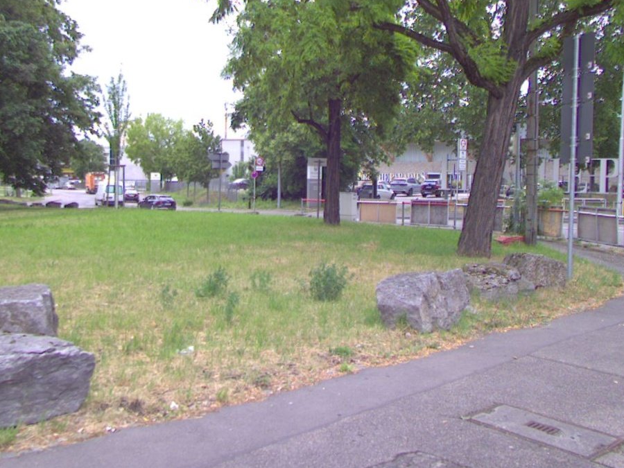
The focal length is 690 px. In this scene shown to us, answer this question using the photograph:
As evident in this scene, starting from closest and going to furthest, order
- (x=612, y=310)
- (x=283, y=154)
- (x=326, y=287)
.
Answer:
(x=326, y=287)
(x=612, y=310)
(x=283, y=154)

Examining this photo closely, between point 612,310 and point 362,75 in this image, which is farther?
point 362,75

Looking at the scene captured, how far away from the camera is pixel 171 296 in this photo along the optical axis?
309 inches

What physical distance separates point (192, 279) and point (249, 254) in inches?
129

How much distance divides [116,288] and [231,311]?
206cm

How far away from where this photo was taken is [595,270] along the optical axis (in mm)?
12774

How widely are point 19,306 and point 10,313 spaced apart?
0.09 metres

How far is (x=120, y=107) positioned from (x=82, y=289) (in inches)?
994

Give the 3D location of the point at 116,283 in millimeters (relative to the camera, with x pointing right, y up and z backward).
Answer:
(-2519, -615, -8683)

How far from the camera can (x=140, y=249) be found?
42.0 feet

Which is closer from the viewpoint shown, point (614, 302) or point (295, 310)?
point (295, 310)

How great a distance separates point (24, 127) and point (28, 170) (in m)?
8.42

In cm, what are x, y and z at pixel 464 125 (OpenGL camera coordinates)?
(839, 588, -3916)

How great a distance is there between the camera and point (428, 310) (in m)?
6.76

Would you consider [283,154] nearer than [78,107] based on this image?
No

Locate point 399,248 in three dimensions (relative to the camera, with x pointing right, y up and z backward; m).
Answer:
(1.86, -0.29, -15.16)

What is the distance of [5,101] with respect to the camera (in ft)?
90.4

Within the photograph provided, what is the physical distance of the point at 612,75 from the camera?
41.6 metres

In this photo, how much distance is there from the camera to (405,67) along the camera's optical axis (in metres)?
20.6

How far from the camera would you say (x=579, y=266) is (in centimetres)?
1332

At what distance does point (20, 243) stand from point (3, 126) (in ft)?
44.2

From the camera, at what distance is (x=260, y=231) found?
18.1 m

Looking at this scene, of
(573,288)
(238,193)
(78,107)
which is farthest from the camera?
(238,193)
